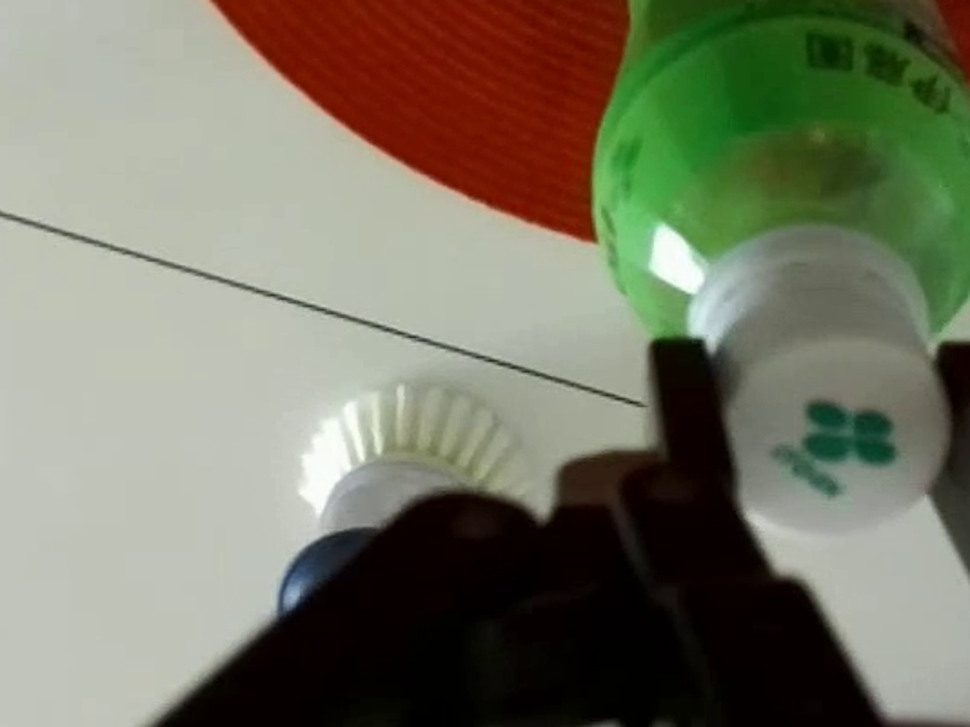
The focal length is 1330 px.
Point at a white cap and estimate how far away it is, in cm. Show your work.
Location: (803, 309)
Edges: (780, 230), (873, 523)
Apparent size = sqrt((873 - 780)^2 + (523 - 230)^2) = 307 px
Actual size: about 4.1 cm
Distance from the camera = focal length * actual size / apparent size = 1330 * 4.1 / 307 = 17.8 cm
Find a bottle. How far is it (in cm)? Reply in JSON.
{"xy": [796, 191], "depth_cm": 19.3}
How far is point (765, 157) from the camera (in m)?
0.198
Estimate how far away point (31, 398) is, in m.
0.428
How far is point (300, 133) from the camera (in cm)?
38.1
